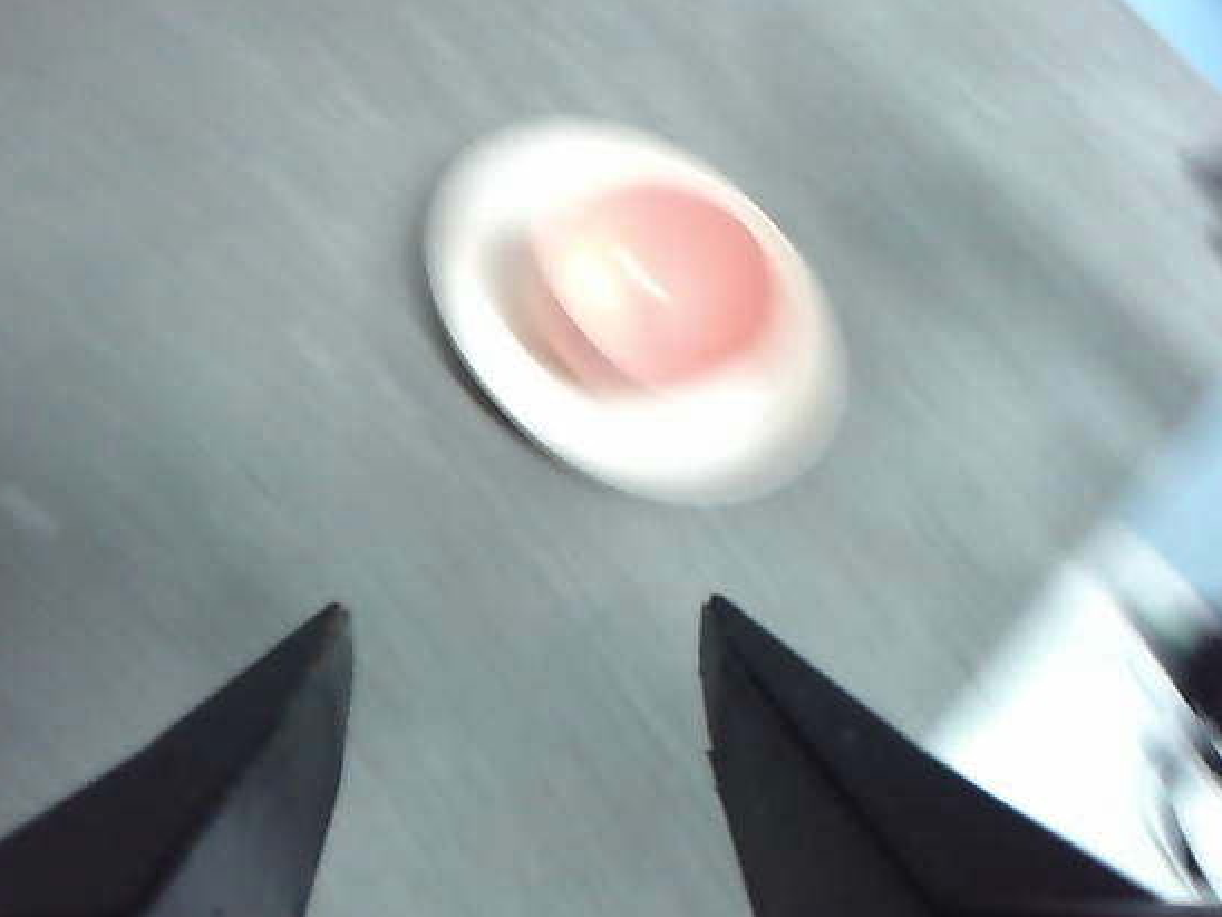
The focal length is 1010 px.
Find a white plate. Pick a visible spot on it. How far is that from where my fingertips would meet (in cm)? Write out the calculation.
Where the fingertips would meet: pixel (537, 630), depth ≈ 12.3 cm
White plate: pixel (728, 436), depth ≈ 47.9 cm
Forward = object depth − fingertip depth = 47.9 − 12.3 = 35.6 cm
Right of the fingertips ≈ 9.3 cm
Down from the fingertips ≈ -0.6 cm
Straight-line distance = √(forward² + right² + down²) = √(35.6² + 9.3² + (-0.6)²) = 36.8 cm
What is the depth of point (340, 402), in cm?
42.6
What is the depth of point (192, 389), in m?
0.407
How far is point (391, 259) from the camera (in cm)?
47.2
